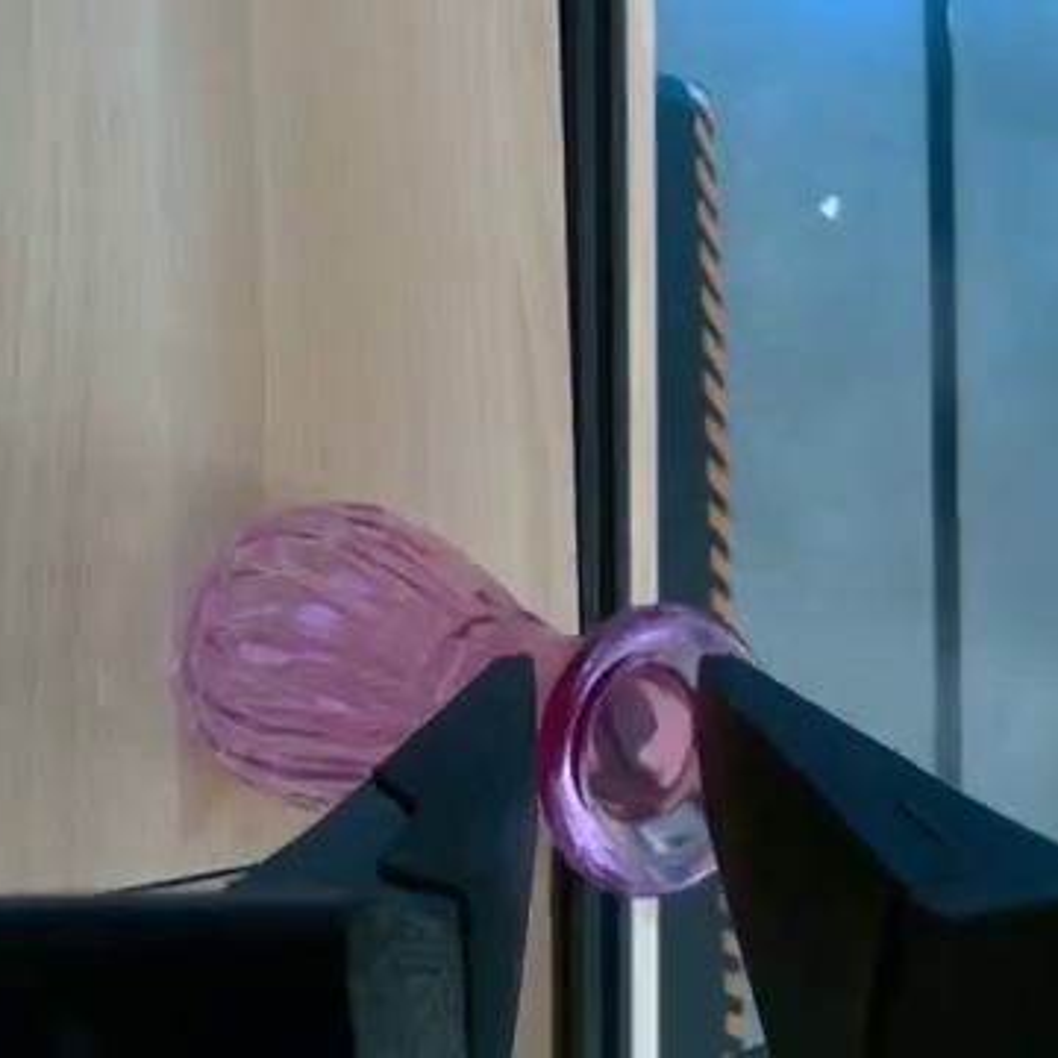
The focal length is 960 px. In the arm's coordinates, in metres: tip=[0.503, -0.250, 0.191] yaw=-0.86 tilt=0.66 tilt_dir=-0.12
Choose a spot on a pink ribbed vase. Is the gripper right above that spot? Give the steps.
Pink ribbed vase: at (351, 618)
Going straight down, the gripper lands at: (624, 688)
Gap right in the picture ≈ 0.010 m, after correcting for the viewing angle (in raw pixels, the point is left of the landing spot)
Gap up in the picture ≈ 0.005 m
Picture right, in the arm's axes = (cos(yaw), sin(yaw)) = (cos(-0.86), sin(-0.86)) = (0.652, -0.758)
Picture up, in the arm's axes = (-sin(yaw), cos(yaw)) = (0.758, 0.652)
Move = gap right × picture right + gap up × picture up = 0.010 × (0.652, -0.758) + 0.005 × (0.758, 0.652) = (0.010, -0.004) m
New position = tip + move = (0.503, -0.250) + (0.010, -0.004) = (0.513, -0.254) m
Length of the move = √(0.010² + (-0.004)²) = 0.011 m
Lined up (within 0.02 m)? 0.011 < 0.02, so yes
